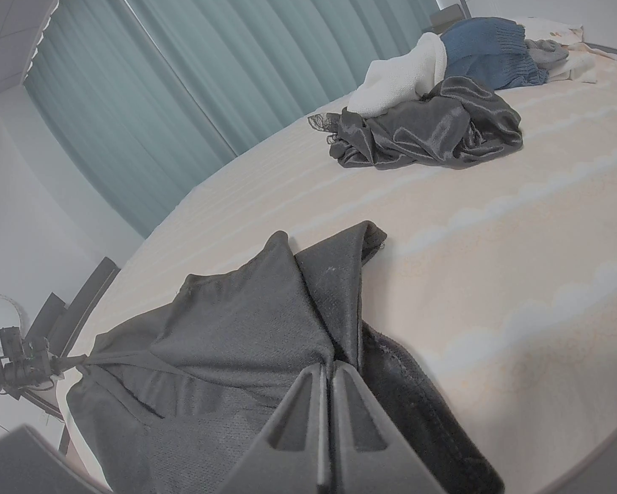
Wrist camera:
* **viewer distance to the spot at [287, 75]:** 1.20 m
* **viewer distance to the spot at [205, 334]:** 0.15 m
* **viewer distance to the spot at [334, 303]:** 0.11 m
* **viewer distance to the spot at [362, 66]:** 1.13 m
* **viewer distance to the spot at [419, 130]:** 0.18 m
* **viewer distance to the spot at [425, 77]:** 0.22 m
